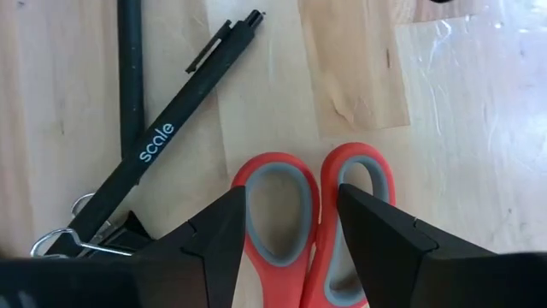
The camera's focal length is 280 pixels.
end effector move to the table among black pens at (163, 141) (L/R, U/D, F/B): 5 cm left / 2 cm up / 0 cm forward.
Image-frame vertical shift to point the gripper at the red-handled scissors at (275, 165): Up.
